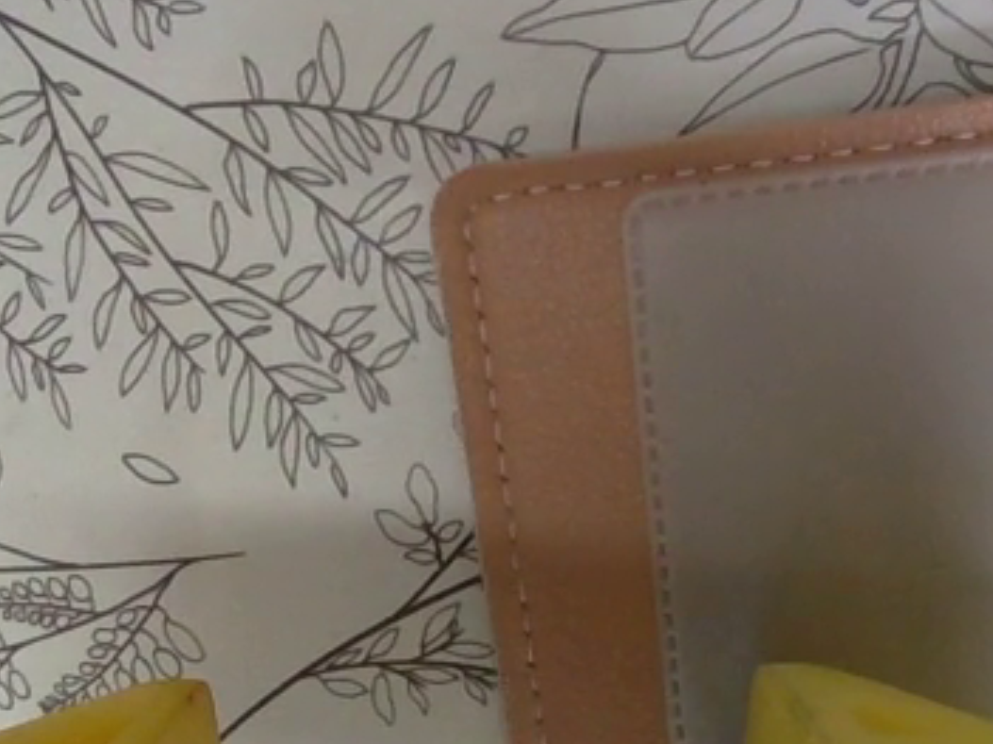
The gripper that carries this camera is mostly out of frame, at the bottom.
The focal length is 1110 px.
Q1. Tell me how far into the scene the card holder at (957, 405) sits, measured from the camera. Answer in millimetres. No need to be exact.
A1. 92 millimetres.

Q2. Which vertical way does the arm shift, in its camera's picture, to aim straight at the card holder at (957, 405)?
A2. Up.

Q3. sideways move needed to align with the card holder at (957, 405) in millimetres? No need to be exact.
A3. 40 millimetres right.

